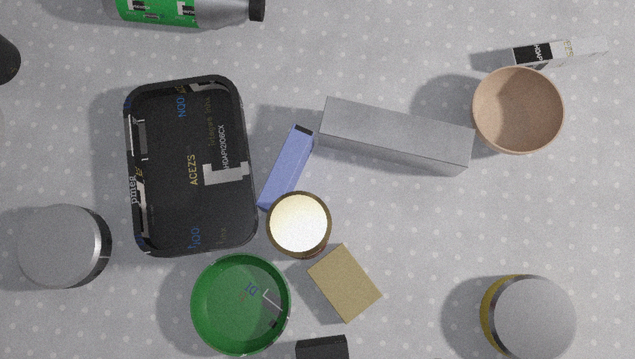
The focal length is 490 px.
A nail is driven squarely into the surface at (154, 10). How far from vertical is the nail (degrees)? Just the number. 57
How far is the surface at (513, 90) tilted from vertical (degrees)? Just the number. 35
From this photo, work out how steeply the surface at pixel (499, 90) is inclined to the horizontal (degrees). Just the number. 54
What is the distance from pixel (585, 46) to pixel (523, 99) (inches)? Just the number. 3.2
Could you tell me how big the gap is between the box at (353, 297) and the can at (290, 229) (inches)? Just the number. 0.2
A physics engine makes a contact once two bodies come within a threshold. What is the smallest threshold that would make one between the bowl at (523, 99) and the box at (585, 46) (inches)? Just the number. 0.3
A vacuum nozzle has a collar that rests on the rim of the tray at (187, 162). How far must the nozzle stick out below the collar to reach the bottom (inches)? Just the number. 0.8
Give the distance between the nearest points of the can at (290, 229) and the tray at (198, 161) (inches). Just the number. 0.9
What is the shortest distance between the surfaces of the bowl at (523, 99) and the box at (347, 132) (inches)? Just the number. 0.2
